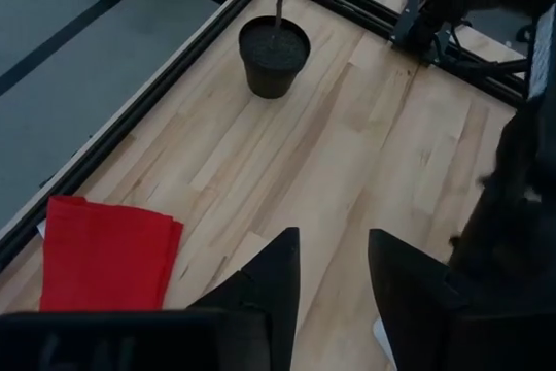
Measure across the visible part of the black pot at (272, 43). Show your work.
Actual size ≈ 12.4 cm
Edge pixels: (250, 22), (292, 82)
Size in the image = √((292 − 250)² + (82 − 22)²) = 73 px
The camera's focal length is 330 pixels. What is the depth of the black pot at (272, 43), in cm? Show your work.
Depth = focal length × actual size / size in the image = 330 × 12.4 / 73 = 56.1 cm
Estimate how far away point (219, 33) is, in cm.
66.2
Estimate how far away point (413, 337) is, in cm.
7.4
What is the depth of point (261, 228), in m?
0.52
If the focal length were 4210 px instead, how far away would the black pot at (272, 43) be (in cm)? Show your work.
Depth = focal length × actual size / size in the image = 4210 × 12.4 / 73 = 715.1 cm
